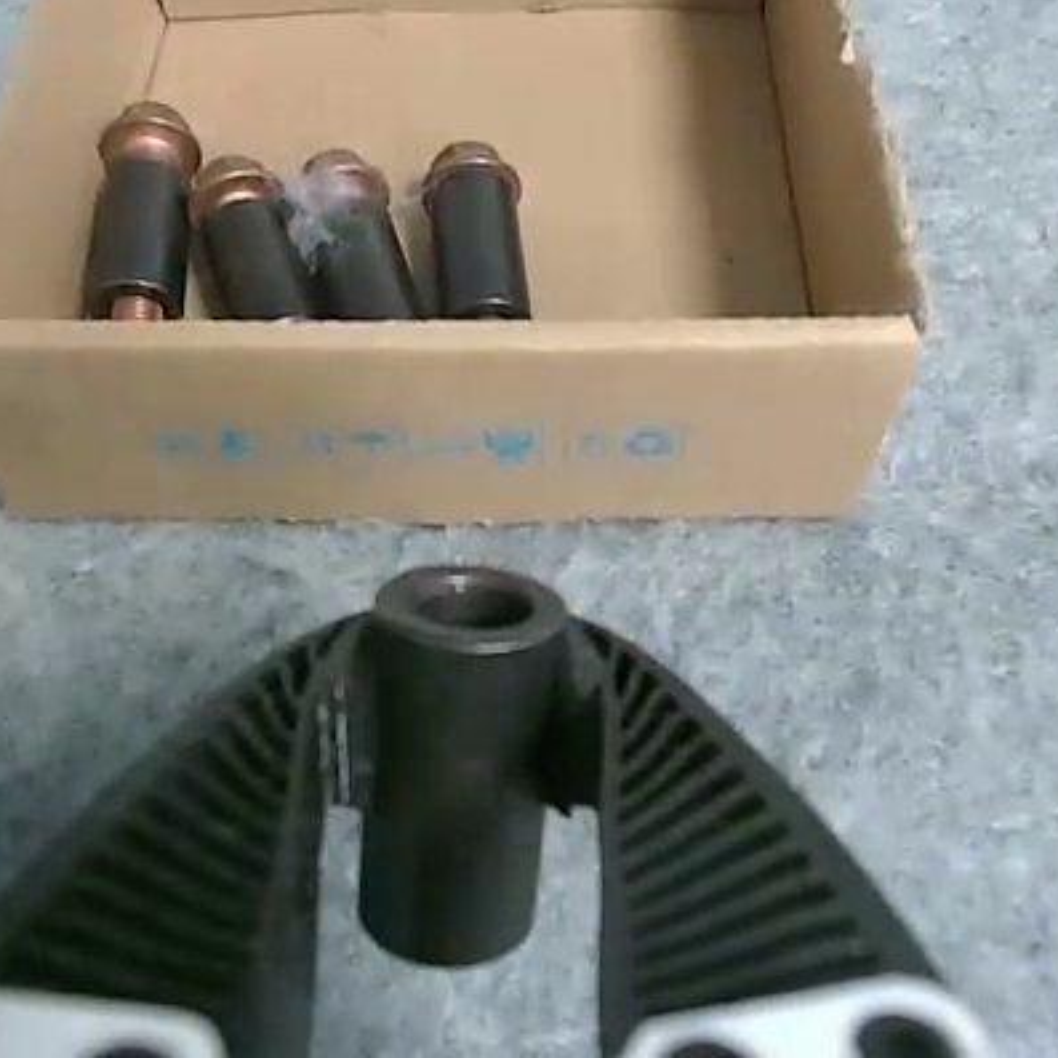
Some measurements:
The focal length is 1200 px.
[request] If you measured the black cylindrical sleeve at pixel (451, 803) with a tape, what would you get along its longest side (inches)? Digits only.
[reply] 1.6
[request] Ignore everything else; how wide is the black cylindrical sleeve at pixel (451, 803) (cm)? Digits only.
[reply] 1.6
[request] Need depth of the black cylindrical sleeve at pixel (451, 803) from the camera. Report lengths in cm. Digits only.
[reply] 11.7
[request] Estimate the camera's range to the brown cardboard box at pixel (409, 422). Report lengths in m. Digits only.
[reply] 0.188
